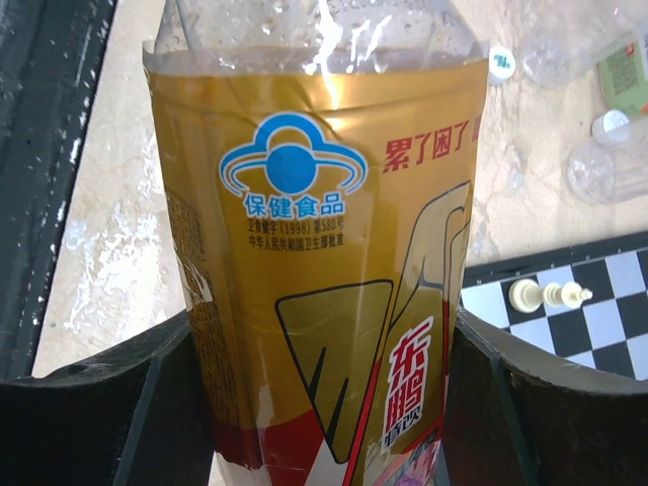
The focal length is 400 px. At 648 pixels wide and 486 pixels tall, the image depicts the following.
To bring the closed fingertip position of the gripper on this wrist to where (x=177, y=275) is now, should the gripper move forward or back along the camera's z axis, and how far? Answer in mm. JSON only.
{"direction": "forward", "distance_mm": 129}

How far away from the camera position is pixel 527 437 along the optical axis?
0.068 metres

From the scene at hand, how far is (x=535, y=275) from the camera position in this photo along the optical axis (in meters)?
0.320

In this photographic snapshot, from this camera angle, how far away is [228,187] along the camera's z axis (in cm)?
5.8

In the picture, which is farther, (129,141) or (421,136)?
(129,141)

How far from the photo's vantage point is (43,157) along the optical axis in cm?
26.4

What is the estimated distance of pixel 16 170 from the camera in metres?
0.259

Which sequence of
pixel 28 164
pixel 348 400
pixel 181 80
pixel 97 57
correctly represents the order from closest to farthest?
pixel 181 80 → pixel 348 400 → pixel 28 164 → pixel 97 57

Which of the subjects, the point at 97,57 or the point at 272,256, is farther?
the point at 97,57

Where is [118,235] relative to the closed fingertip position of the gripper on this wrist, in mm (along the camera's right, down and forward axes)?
(-145, -27, 123)

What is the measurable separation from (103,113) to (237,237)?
279 mm

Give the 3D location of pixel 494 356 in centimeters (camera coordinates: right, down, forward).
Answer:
(3.4, 2.3, 8.3)

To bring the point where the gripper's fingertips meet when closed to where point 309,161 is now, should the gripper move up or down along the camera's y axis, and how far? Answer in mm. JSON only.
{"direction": "up", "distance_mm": 30}

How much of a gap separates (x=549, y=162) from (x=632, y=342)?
17.1 centimetres

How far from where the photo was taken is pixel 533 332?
0.312m

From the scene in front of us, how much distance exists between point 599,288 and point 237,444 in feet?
1.140

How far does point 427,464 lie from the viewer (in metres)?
0.110

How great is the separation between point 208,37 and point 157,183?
0.819 feet

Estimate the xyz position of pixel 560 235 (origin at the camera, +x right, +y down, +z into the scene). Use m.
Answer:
(0.206, -0.012, 0.356)

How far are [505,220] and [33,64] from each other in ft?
1.235

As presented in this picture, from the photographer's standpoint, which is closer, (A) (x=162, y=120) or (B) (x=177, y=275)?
(A) (x=162, y=120)

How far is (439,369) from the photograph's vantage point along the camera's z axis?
9.9 cm

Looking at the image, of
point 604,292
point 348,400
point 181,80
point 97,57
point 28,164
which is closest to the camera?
point 181,80

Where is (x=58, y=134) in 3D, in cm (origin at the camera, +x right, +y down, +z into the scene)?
(-18.7, -7.8, 26.8)

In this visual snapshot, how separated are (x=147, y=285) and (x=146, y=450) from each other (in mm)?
218

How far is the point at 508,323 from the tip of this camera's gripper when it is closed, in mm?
215

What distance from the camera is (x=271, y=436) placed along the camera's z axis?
0.082 meters
